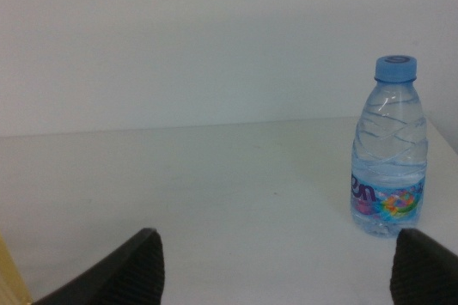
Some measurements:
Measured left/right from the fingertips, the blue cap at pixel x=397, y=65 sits 10.4 cm to the right.
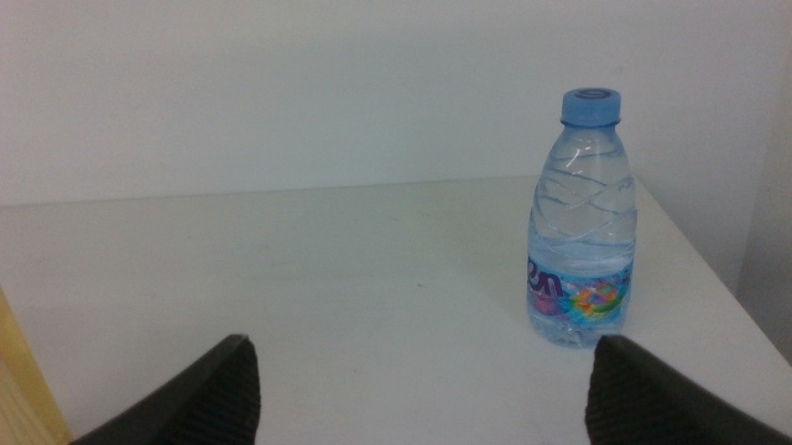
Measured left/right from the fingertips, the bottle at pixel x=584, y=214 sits 10.6 cm to the right.
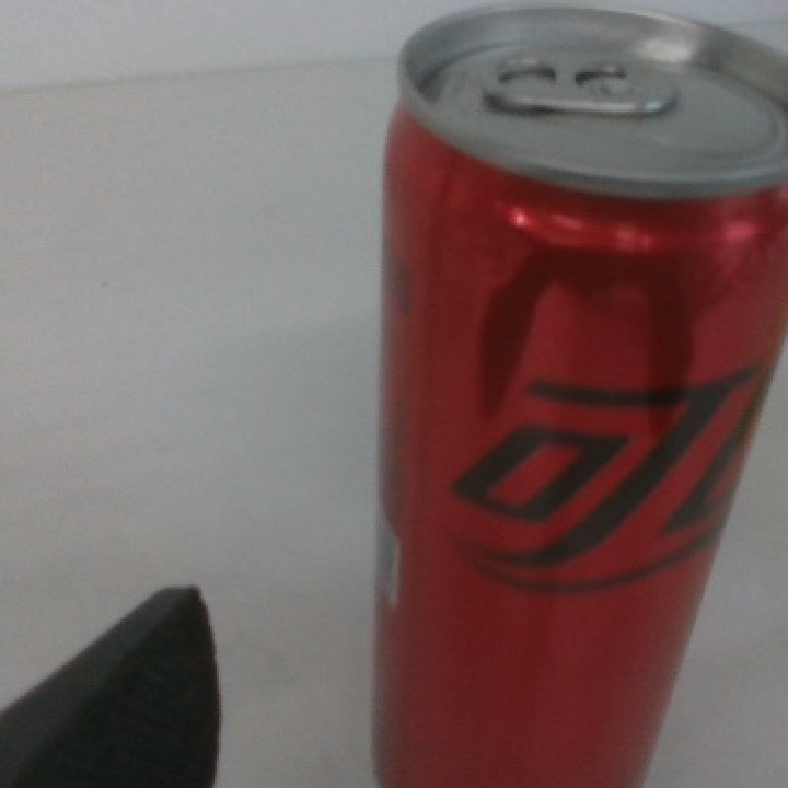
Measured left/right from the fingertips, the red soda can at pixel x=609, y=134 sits 1.2 cm to the right.
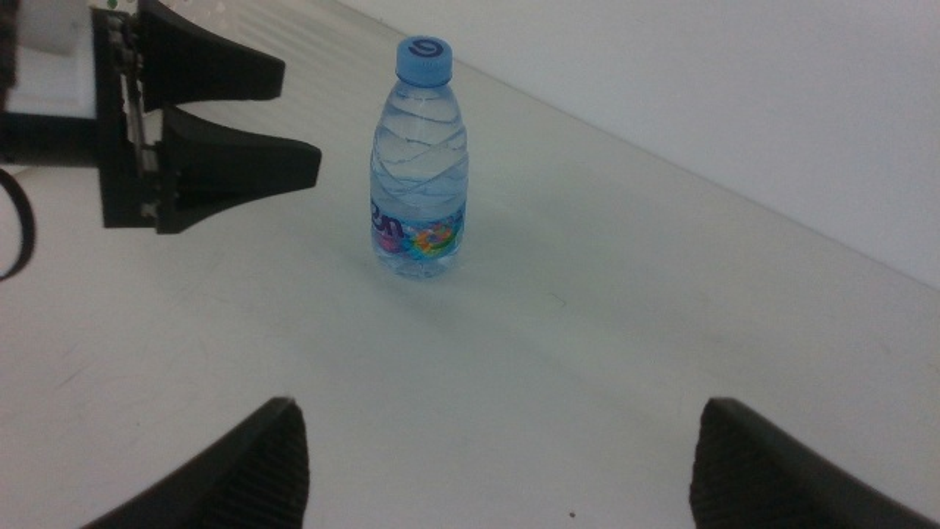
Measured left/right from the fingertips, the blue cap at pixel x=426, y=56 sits 3.2 cm to the left.
